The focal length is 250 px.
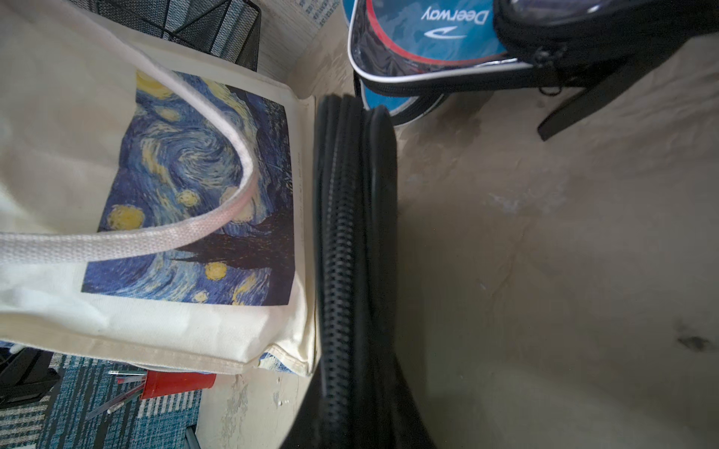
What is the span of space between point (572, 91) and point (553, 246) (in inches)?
3.13

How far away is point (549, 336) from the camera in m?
0.123

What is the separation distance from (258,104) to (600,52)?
0.884 feet

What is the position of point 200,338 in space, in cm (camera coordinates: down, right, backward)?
(8.5, -12.2, -19.8)

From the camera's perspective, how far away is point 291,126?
11.44 inches

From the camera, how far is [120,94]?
0.182m

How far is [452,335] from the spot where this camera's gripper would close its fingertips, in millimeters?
89

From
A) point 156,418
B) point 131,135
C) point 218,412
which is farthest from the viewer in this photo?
point 156,418

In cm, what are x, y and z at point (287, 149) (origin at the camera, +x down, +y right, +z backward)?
(-7.4, -7.4, -27.4)

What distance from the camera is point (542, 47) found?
107 millimetres

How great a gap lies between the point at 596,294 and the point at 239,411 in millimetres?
468

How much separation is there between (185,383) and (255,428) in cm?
25.1

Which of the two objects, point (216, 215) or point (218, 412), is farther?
point (218, 412)

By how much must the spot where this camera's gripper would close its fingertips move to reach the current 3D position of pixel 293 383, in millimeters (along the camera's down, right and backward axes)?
(125, -74, -200)

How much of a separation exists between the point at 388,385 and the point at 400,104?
0.179 m

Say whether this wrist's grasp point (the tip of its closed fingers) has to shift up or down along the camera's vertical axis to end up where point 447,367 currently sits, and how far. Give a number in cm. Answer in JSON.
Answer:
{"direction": "down", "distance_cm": 3.4}

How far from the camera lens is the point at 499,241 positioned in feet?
0.486

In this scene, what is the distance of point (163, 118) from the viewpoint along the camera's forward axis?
19.2 centimetres

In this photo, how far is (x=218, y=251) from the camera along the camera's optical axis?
0.631 ft

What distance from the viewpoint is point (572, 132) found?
133mm

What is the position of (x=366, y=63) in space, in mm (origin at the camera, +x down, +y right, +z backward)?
(-100, 7, -171)

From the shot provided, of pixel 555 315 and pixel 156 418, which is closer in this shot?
pixel 555 315

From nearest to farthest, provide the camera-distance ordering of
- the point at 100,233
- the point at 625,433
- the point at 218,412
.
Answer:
the point at 625,433 < the point at 100,233 < the point at 218,412

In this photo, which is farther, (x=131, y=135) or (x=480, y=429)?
(x=131, y=135)

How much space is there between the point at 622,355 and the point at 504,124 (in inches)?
4.85

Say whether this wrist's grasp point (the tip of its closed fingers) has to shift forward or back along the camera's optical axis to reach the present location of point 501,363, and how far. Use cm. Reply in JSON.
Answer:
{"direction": "forward", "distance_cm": 4.1}

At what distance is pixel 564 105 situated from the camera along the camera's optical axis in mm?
124
